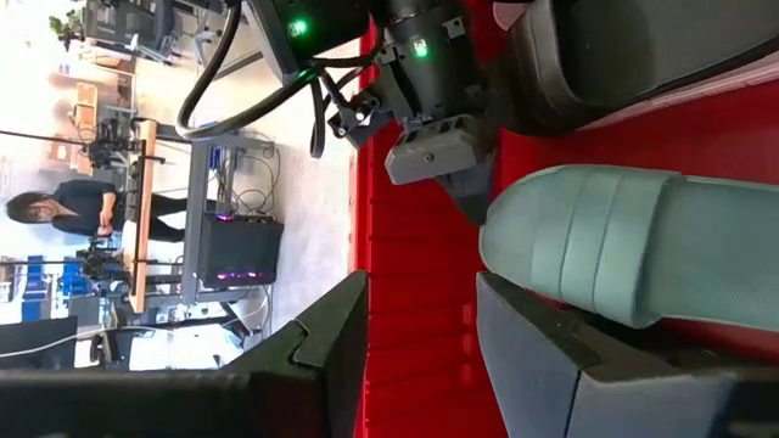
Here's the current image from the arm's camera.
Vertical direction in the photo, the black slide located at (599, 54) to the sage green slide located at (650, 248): down.
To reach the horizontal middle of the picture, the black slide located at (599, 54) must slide left.
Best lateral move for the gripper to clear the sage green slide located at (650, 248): left.
